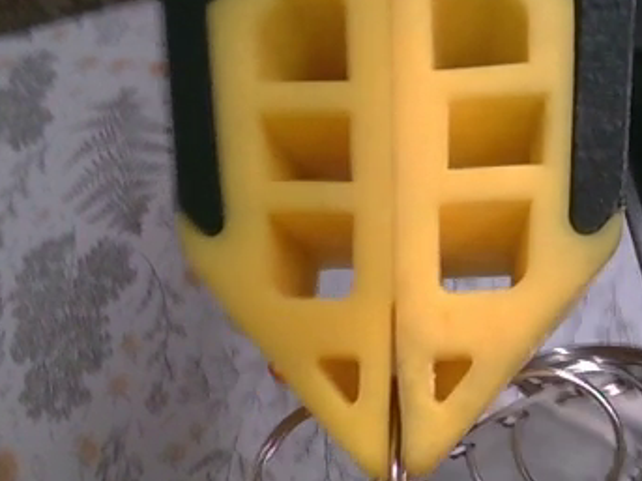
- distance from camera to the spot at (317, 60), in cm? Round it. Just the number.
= 9
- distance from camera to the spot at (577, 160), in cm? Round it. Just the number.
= 8
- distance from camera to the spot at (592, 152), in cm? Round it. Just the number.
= 8
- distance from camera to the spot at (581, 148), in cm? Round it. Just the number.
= 8
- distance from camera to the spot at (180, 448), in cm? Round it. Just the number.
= 47
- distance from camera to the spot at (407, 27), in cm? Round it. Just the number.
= 8
